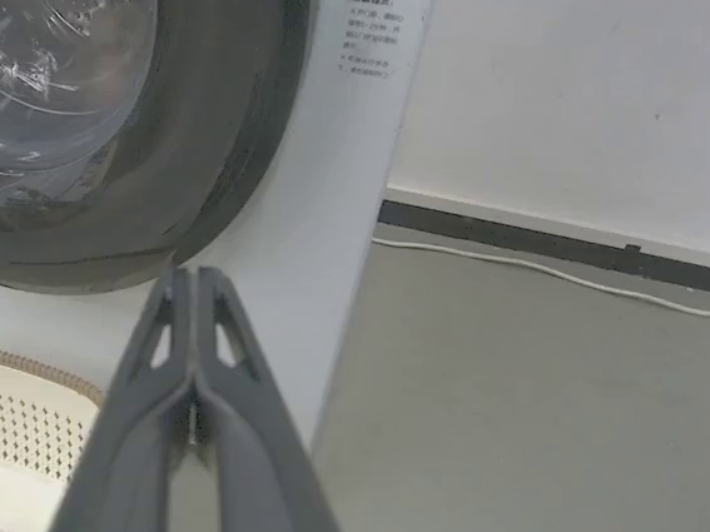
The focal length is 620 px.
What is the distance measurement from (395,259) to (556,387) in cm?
28.5

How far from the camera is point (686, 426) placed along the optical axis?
2.782 feet

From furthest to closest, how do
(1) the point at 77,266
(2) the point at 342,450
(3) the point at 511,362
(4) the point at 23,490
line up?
1. (3) the point at 511,362
2. (2) the point at 342,450
3. (4) the point at 23,490
4. (1) the point at 77,266

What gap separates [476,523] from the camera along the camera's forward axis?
0.676 meters

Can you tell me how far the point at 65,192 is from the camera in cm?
41.5

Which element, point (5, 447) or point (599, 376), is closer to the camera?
point (5, 447)

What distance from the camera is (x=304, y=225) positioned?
44.1cm

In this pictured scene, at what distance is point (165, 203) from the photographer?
0.395 m

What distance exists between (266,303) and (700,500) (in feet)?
1.819

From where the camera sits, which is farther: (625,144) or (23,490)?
(625,144)

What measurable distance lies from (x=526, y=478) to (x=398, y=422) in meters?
0.141

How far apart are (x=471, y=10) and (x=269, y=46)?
0.620 meters

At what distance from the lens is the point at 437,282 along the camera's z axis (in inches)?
38.67

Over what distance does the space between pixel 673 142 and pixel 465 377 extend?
1.394 feet

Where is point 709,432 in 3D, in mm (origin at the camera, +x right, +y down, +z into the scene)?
(404, 195, 847)

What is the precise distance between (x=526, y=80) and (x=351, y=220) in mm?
572

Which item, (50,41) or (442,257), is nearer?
(50,41)

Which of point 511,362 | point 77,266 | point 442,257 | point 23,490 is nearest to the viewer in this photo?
point 77,266

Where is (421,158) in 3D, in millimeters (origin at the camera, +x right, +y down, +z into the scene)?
(96, -166, 997)

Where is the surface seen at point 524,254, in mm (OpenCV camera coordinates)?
(251, -18, 1057)

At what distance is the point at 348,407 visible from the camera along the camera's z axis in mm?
755

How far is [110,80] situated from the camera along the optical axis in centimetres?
42.7

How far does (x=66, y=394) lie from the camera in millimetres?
510
